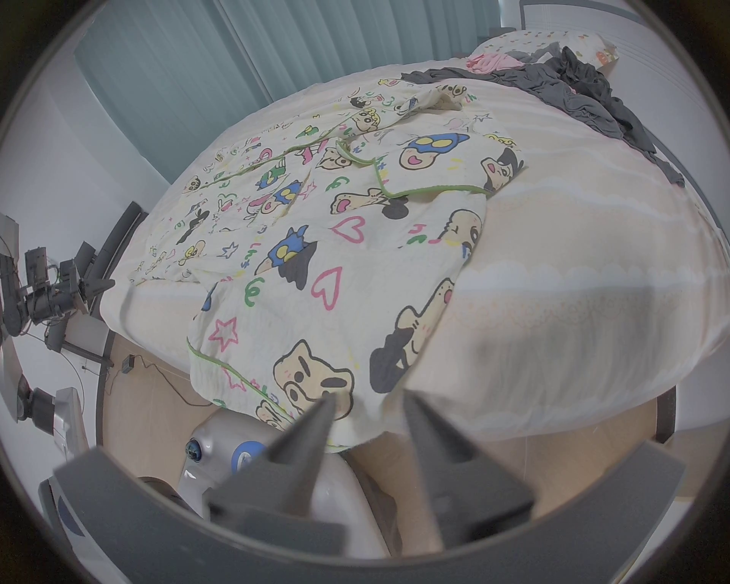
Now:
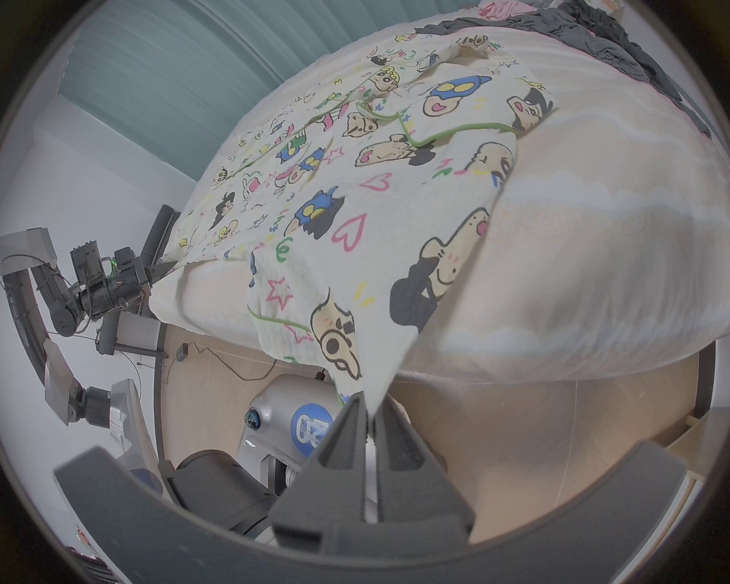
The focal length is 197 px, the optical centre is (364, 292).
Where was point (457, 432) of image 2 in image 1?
[407, 472]
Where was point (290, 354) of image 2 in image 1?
[221, 397]
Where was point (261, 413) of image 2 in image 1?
[203, 444]
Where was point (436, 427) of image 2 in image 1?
[386, 467]
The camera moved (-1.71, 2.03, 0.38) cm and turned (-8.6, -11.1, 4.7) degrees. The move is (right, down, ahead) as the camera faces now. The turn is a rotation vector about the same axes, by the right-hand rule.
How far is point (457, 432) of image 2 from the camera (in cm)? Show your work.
Same point in image 1: (407, 472)
Lens distortion: too large to triangulate
Estimated depth ≈ 38.5 cm
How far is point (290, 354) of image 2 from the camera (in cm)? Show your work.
Same point in image 1: (221, 397)
Lens distortion: too large to triangulate
Estimated depth ≈ 14.8 cm
